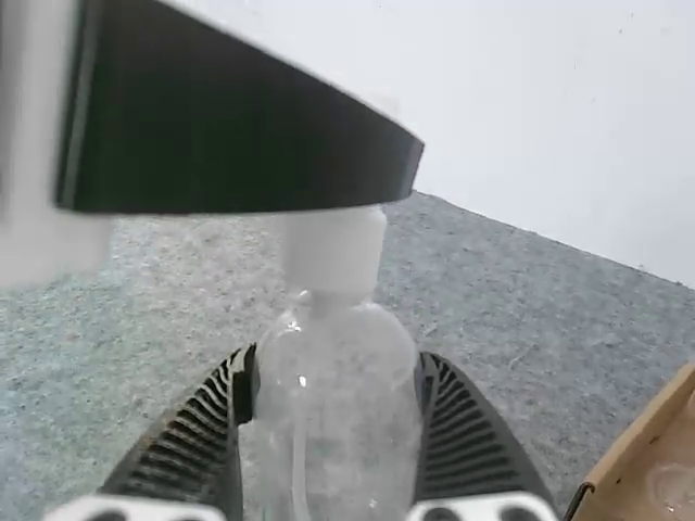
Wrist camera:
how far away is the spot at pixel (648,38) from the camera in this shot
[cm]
About 36.5 centimeters
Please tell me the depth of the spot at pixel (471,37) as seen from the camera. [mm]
About 448 millimeters
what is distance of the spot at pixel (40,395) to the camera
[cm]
About 31.1 centimeters
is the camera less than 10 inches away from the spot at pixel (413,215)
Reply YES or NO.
NO
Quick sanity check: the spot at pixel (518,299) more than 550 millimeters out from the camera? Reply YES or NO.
NO
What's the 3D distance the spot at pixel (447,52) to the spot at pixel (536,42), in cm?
About 8.5 centimeters
